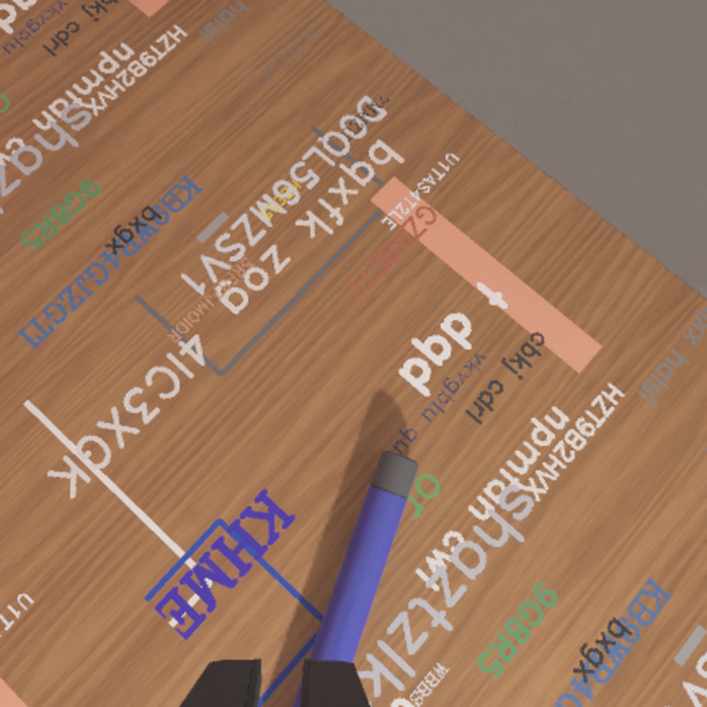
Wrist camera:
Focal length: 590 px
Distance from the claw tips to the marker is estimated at 9.8 centimeters.
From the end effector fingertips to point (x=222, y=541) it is 11.6 centimeters.
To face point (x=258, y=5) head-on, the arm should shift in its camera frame up.
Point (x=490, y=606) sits 22.0 centimeters from the camera.
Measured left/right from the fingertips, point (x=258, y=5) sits 2.6 centimeters left.
